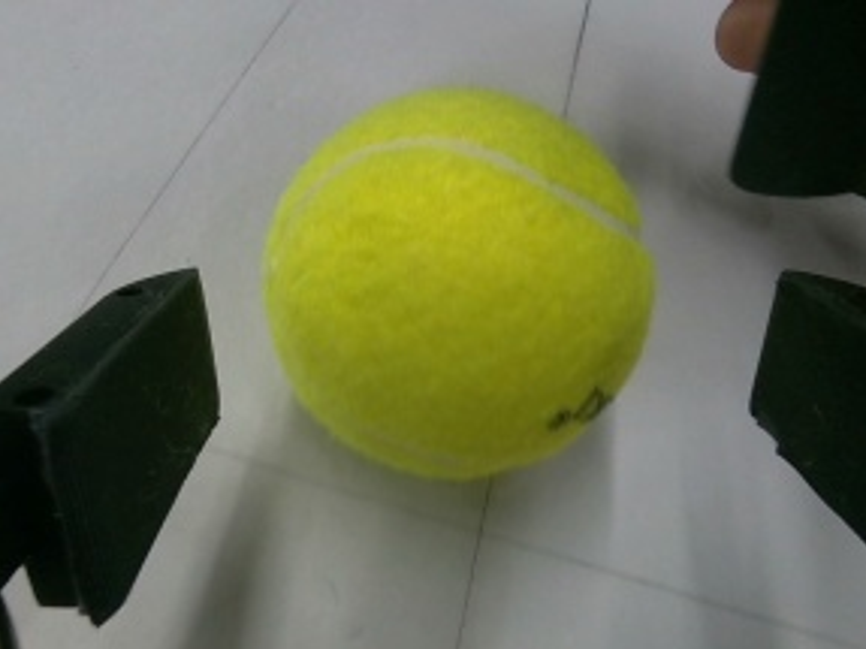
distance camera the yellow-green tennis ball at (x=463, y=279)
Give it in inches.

approx. 3.4 inches

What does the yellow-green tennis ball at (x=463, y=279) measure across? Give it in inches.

approx. 2.3 inches

